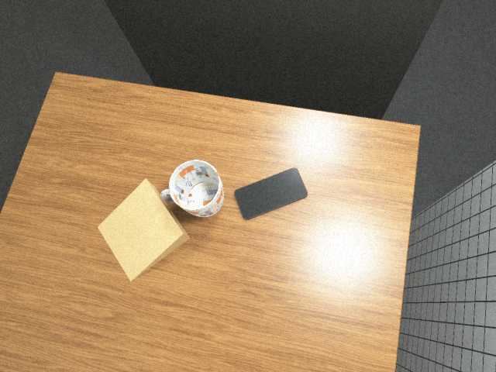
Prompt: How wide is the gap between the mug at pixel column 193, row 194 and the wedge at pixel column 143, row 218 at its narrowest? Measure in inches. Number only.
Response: 0.2

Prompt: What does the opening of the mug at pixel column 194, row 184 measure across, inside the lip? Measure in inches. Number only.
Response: 3.7

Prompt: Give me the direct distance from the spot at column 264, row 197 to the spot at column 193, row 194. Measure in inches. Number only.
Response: 6.1

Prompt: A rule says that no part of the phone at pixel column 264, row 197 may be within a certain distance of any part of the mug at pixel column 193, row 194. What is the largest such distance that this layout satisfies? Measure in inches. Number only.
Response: 0.9

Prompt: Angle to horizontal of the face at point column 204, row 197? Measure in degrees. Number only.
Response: 0

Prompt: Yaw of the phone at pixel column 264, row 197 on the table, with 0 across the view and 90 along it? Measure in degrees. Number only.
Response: 21

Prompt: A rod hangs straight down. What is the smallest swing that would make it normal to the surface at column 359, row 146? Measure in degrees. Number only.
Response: 0

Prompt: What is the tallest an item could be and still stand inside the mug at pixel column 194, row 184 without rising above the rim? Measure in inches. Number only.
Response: 4.3

